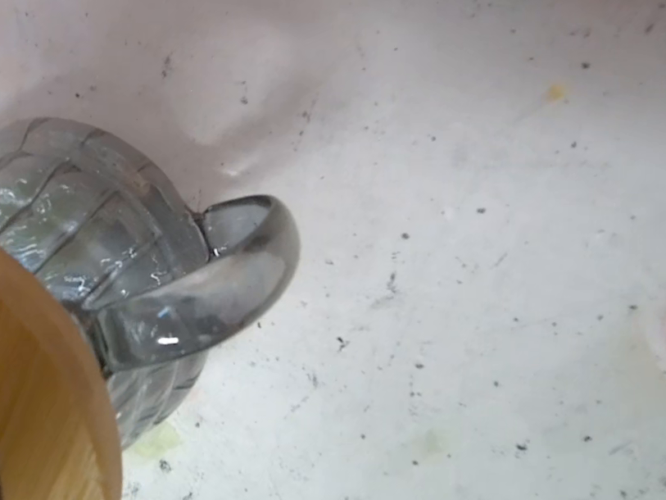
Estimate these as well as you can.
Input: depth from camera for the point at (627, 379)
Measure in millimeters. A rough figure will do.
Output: 218
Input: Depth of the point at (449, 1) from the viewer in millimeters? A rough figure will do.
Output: 179
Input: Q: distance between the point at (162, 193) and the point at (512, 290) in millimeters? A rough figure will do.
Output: 118
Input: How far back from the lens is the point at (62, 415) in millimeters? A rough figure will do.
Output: 83
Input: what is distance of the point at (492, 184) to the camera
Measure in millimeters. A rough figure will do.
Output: 196
